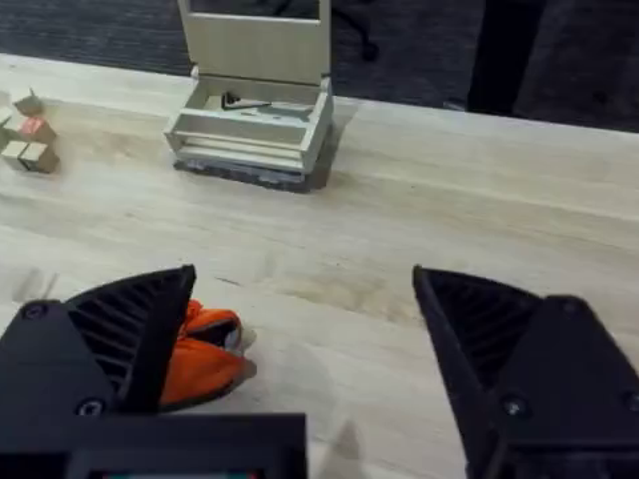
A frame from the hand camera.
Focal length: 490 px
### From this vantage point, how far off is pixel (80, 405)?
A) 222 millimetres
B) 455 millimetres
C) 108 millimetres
C

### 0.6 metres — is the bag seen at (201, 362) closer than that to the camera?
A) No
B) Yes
B

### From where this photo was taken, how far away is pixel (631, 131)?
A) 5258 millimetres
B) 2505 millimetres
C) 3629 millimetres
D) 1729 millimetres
D

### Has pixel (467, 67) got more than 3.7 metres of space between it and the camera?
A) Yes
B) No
B

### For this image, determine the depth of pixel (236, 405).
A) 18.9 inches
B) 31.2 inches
A

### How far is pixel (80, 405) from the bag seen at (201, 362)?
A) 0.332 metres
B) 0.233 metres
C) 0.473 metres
A

